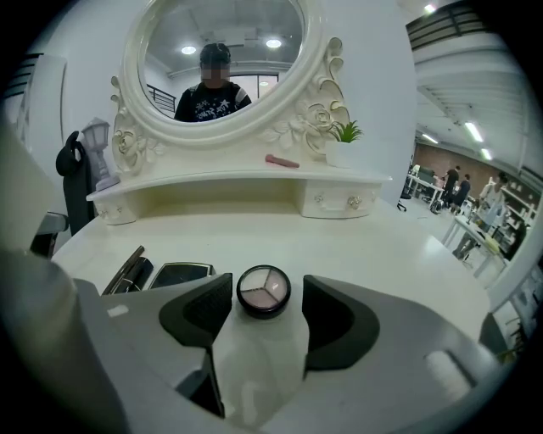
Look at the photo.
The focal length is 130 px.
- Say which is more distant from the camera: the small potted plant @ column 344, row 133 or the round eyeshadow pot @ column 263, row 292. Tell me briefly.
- The small potted plant is further.
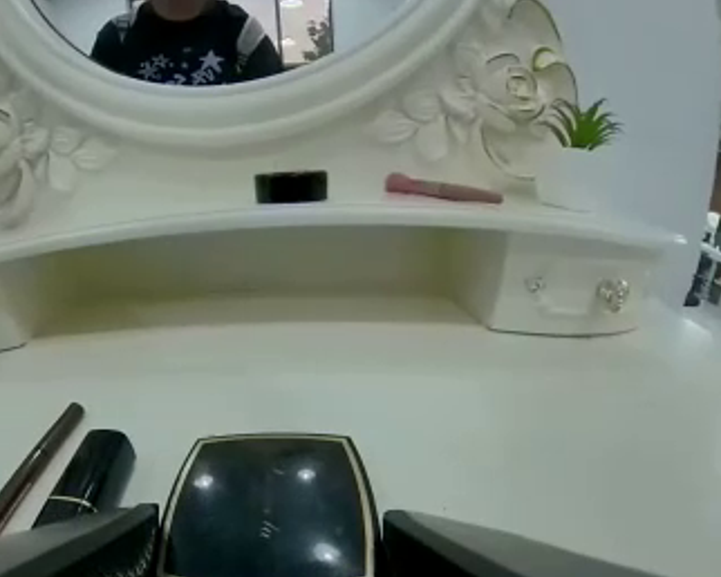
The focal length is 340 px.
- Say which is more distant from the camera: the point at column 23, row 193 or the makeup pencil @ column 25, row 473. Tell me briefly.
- The point at column 23, row 193 is further.
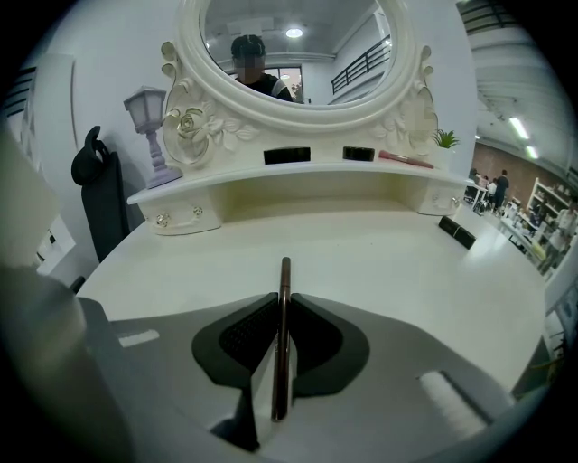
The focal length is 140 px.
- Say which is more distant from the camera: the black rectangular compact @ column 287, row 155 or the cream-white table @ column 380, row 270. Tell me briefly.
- The black rectangular compact is further.
